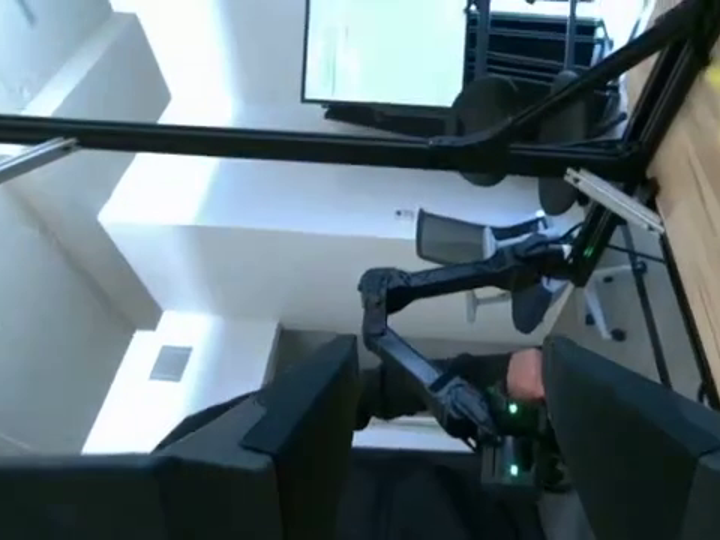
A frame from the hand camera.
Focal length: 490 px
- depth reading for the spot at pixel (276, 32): 12 feet
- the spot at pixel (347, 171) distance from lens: 11 feet
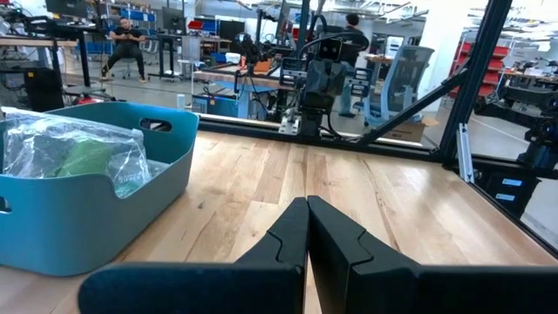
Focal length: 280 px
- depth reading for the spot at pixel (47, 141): 1 foot
